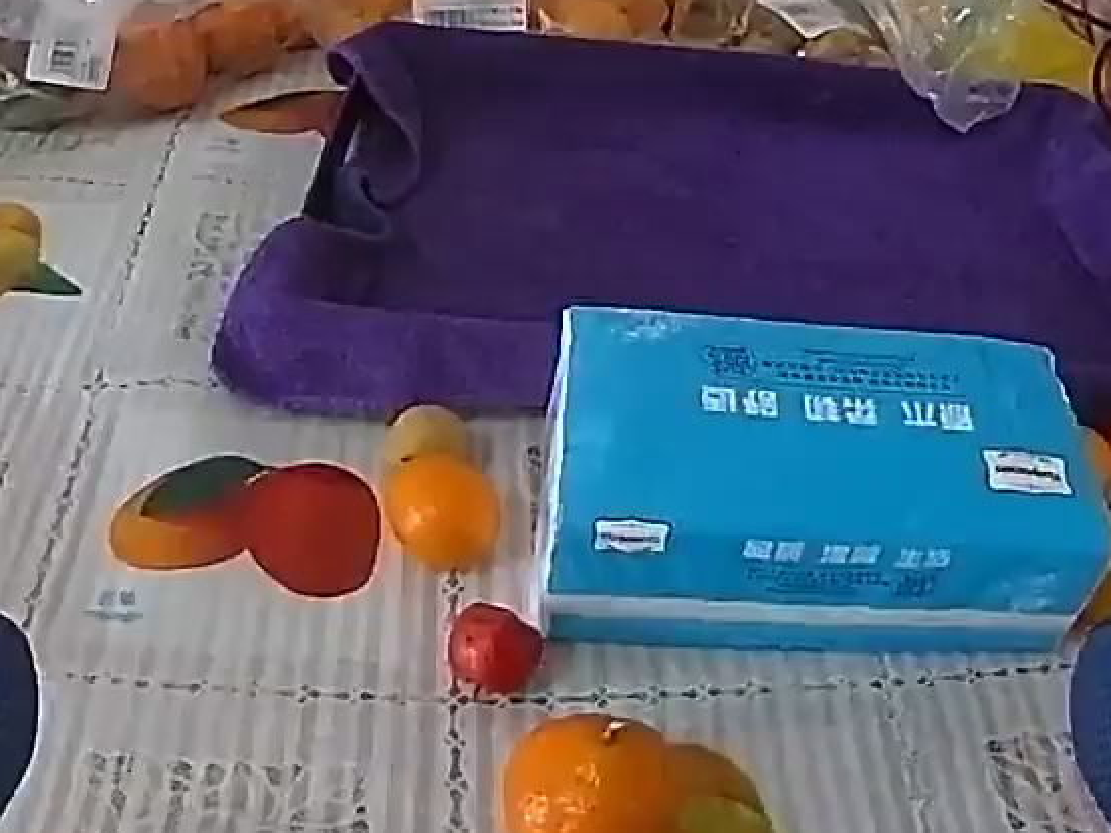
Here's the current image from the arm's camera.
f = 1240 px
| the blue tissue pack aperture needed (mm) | 93 |
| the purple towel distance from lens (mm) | 512 |
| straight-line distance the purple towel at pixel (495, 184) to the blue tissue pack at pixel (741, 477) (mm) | 228 |
